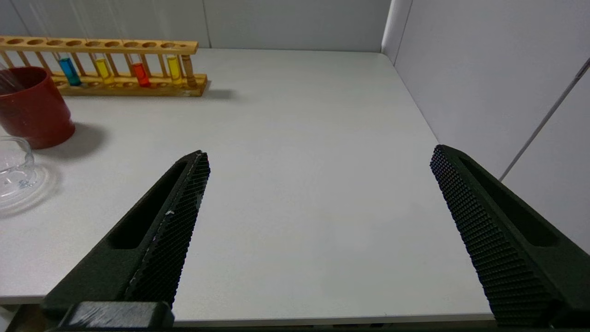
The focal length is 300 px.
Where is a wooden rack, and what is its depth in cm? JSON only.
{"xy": [25, 45], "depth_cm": 46.1}
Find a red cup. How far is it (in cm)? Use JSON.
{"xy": [35, 120], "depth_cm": 39.3}
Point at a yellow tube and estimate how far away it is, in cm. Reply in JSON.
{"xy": [105, 74], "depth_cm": 51.6}
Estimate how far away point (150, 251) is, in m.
0.077
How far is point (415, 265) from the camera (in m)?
0.314
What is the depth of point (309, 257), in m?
0.315
